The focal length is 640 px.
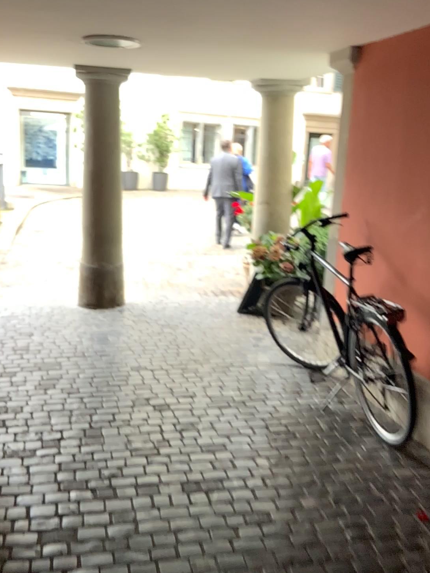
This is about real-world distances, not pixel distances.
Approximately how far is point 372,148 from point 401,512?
7.31 feet

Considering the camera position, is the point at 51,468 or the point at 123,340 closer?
the point at 51,468

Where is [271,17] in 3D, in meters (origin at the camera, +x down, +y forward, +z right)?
(-1.32, 3.13, 0.28)

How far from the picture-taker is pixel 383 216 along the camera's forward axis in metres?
3.83

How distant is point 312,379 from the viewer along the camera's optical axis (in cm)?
431

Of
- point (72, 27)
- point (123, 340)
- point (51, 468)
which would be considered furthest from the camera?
point (123, 340)

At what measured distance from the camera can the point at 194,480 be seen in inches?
113

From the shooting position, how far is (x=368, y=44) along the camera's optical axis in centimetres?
397

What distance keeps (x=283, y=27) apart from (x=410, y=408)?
2.06 m

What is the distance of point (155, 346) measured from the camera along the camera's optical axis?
482cm

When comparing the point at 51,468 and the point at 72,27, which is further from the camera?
the point at 72,27

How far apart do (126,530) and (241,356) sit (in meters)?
2.34

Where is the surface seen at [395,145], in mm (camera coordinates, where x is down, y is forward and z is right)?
(-817, 3679, 1048)

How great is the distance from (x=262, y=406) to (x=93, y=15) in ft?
7.74

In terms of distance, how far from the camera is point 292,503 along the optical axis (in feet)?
8.90

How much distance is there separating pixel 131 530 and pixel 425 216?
2.14 m

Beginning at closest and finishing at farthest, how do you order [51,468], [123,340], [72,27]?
[51,468]
[72,27]
[123,340]

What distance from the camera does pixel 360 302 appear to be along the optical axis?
358 cm

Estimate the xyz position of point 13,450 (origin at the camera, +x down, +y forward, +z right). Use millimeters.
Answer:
(791, 3066, -971)

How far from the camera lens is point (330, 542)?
96.4 inches

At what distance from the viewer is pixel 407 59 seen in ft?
11.7

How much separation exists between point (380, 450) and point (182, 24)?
248cm
